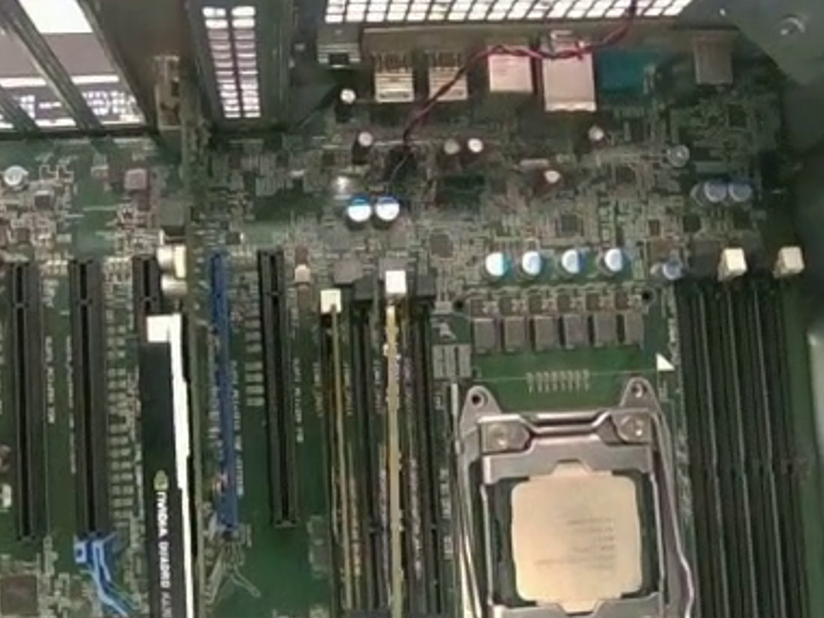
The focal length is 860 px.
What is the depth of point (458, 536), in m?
0.286
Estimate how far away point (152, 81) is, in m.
0.241
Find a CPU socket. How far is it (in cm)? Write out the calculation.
Pixel: (571, 547)
Opposite edges: (459, 540), (678, 528)
Apparent size = √((678 − 459)² + (540 − 528)²) = 219 px
Real size ≈ 7.5 cm
Depth = focal length × real size ÷ apparent size = 860 × 7.5 ÷ 219 = 29.5 cm
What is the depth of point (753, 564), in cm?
29.2
